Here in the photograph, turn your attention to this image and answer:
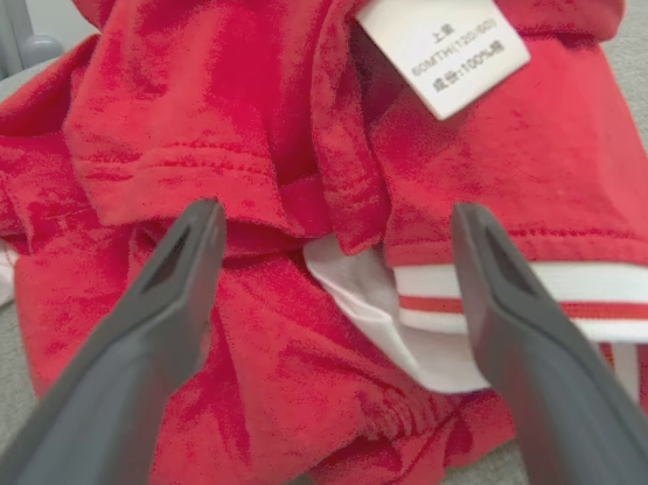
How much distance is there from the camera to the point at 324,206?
0.461 ft

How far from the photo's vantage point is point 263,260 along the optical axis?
0.14 meters

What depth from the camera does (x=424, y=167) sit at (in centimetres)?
12.5

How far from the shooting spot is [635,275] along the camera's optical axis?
10.6 cm

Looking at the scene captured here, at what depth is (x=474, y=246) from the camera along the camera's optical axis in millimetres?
95

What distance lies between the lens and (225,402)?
0.13 m

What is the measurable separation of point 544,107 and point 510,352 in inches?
2.25

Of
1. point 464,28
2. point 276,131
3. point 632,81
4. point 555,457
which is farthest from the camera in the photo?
point 632,81

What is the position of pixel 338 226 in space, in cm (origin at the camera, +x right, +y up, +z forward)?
(0.3, 0.4, 13.6)

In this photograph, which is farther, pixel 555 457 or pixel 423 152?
pixel 423 152

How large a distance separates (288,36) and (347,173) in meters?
0.03

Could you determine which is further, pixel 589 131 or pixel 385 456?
pixel 385 456

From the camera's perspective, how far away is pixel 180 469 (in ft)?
0.43

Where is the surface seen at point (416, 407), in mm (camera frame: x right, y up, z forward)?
(22, -38, 141)

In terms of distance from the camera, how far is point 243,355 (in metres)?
0.13

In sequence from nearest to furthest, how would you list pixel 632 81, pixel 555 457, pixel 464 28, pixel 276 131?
pixel 555 457, pixel 464 28, pixel 276 131, pixel 632 81

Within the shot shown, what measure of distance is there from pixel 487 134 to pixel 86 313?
0.10 m

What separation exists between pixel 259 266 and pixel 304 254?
0.01 meters

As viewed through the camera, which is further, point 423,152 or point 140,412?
point 423,152

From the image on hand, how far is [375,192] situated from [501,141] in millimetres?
31

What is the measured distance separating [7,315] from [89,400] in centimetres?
16.2

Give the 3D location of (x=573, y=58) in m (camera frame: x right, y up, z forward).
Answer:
(0.054, 0.040, 0.121)

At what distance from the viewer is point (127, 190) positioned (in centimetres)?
13.5
